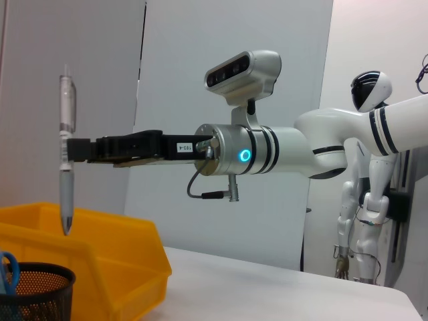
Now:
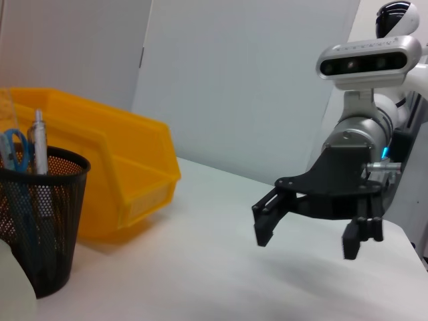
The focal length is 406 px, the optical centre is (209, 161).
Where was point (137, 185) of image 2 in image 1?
[130, 286]
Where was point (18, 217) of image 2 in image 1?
out of view
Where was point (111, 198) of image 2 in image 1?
[100, 305]
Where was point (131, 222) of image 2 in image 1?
out of view
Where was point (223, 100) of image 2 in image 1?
[211, 187]
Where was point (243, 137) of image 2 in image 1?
[236, 220]
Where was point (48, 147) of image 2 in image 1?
[36, 264]
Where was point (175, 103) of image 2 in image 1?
[166, 196]
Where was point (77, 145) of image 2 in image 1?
[65, 257]
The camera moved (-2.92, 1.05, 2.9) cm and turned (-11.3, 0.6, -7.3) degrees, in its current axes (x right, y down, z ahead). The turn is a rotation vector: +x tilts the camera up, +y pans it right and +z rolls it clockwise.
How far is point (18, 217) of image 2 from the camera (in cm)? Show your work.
In image 1: out of view, so can't triangulate
Depth: about 30.3 cm
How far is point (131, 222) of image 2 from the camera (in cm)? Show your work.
In image 1: out of view, so can't triangulate
Depth: about 42.9 cm
